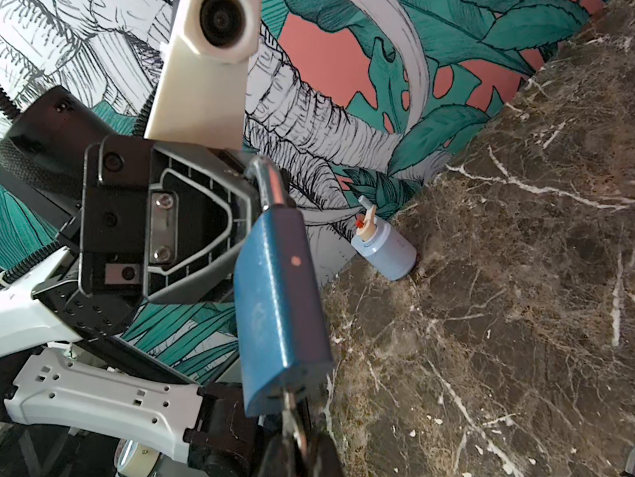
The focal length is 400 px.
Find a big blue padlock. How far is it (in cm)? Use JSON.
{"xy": [283, 336], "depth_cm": 8.9}
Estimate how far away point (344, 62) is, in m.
0.618
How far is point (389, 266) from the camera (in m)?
0.548
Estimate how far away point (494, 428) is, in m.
0.354
